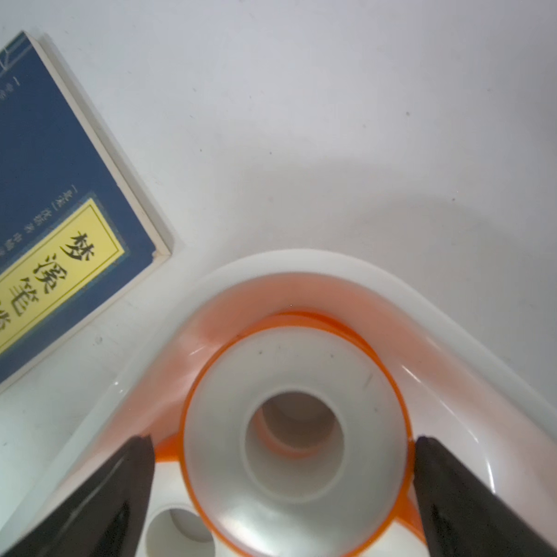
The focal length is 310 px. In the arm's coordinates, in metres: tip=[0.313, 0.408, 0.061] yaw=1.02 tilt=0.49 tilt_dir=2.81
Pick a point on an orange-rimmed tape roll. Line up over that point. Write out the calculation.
Orange-rimmed tape roll: at (290, 356)
Where the gripper would land: (280, 441)
Gap right in the picture ≈ 0.003 m
Gap up in the picture ≈ 0.028 m
Picture right, in the arm's axes = (cos(yaw), sin(yaw)) = (cos(1.02), sin(1.02)) = (0.523, 0.852)
Picture up, in the arm's axes = (-sin(yaw), cos(yaw)) = (-0.852, 0.523)
Move = gap right * picture right + gap up * picture up = 0.003 * (0.523, 0.852) + 0.028 * (-0.852, 0.523) = (-0.022, 0.017) m
Goal = tip + move = (0.313, 0.408) + (-0.022, 0.017) = (0.291, 0.425) m
Length of the move = sqrt((-0.022)^2 + 0.017^2) = 0.028 m
Lined up to begin with (within 0.02 m)? 0.028 >= 0.02, so no
